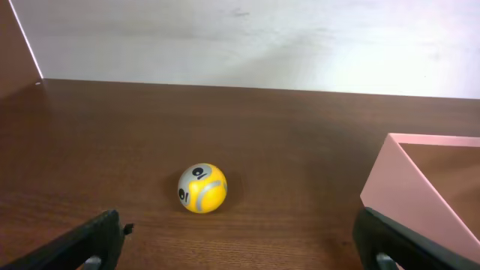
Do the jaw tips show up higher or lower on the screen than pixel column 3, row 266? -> higher
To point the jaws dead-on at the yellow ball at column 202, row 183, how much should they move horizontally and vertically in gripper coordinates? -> 1.7 in left, 3.8 in down
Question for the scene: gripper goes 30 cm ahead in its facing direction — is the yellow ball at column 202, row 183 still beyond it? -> no
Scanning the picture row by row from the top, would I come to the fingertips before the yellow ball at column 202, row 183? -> no
